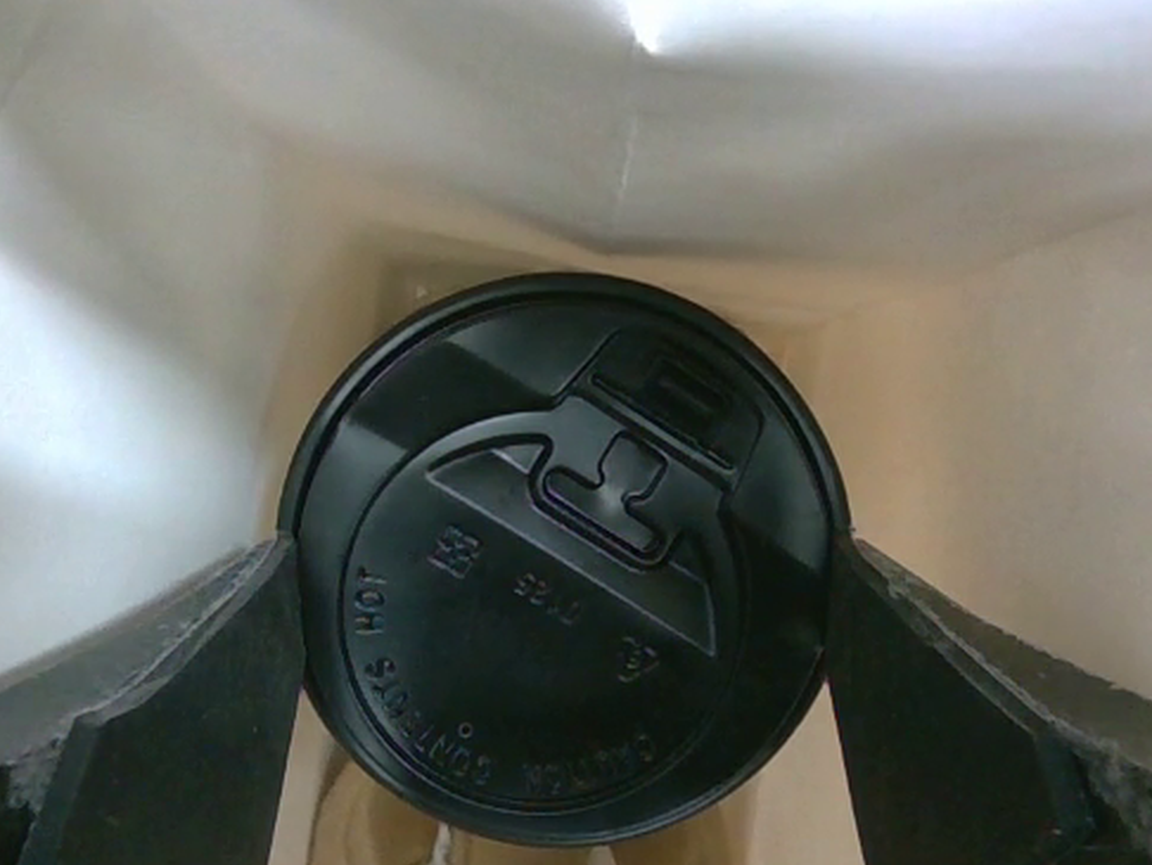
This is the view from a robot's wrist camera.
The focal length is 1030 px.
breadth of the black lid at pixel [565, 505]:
7.4 cm
